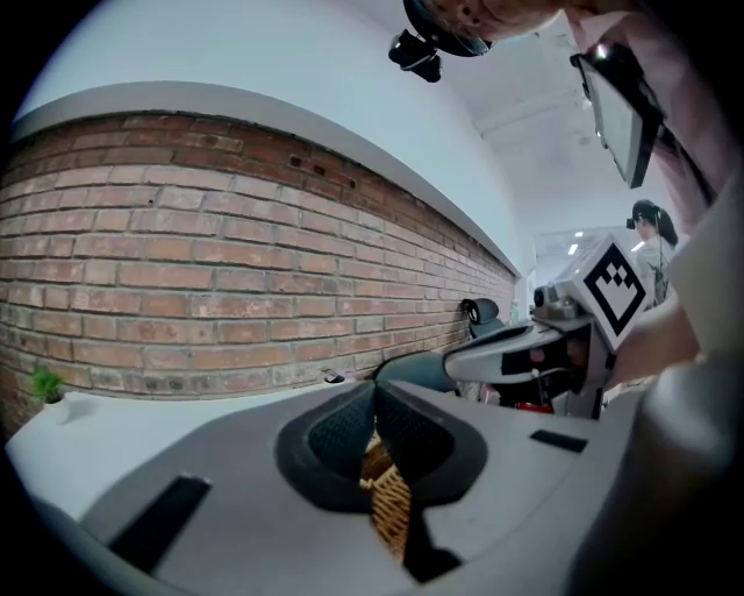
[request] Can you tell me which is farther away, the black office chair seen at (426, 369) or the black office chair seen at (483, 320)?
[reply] The black office chair seen at (483, 320)
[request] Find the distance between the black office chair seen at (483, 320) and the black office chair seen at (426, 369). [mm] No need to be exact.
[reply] ~474 millimeters
